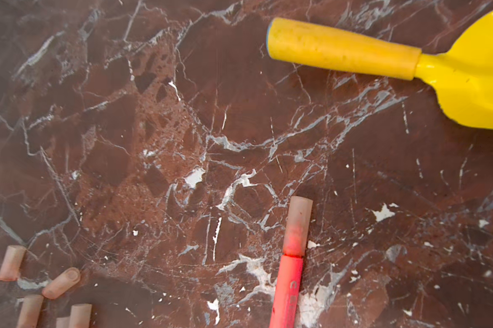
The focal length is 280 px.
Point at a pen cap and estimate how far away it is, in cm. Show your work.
Pixel: (298, 224)
Endpoints: (293, 255), (301, 197)
Size in the image = √((301 - 293)² + (255 - 197)²) = 59 px
Real size ≈ 3.6 cm
Depth = focal length · real size / size in the image = 280 · 3.6 / 59 = 17.1 cm
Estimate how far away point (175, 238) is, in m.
0.243
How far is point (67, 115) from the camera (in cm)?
34.8
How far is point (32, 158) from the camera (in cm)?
36.4
